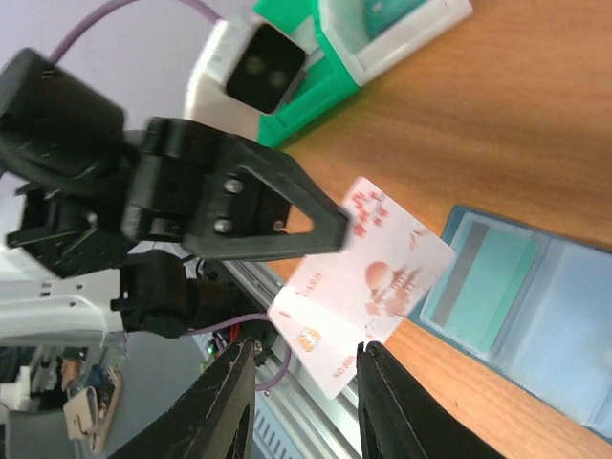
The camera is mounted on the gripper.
Work out how far the teal card at (486, 275) is from the holder at (564, 316). (Unit: millimeters)
Going straight from the teal card at (486, 275) to the holder at (564, 316) covers 55 mm.
Estimate the camera's range to the teal card at (486, 275). (Unit: millimeters)
From the viewpoint of this photo, the teal card at (486, 275) is 271 mm away.
i need the depth for the holder at (564, 316)
(Unit: millimeters)
The camera depth at the holder at (564, 316) is 226 mm.
For this image, determine the depth of the spot at (579, 29). (Unit: millimeters)
The spot at (579, 29) appears at a camera distance of 271 mm.
If I'm looking through this camera, how far away is the spot at (513, 118)? (Unit: millimeters)
The estimated depth of the spot at (513, 118) from the camera is 291 mm.
Distance from the spot at (115, 120) to the spot at (469, 410)? (Unit: millimeters)
Measured in 3D, the distance from the spot at (469, 410) to the spot at (115, 120) is 309 mm.
